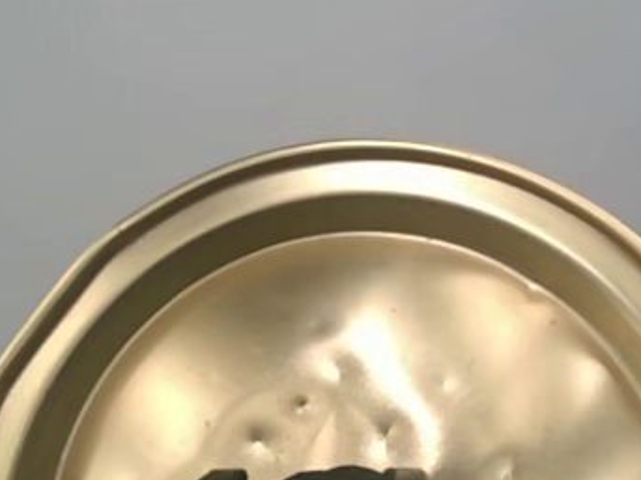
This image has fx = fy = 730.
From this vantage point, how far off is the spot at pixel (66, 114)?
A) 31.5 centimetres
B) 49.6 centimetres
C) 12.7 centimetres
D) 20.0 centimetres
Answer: A
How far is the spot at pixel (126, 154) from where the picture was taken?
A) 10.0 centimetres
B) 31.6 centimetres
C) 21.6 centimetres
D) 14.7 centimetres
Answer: B
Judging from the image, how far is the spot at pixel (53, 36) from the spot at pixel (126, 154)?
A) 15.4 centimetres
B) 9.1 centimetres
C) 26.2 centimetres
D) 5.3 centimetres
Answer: D
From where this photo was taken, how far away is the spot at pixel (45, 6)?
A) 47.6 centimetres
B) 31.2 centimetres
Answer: B
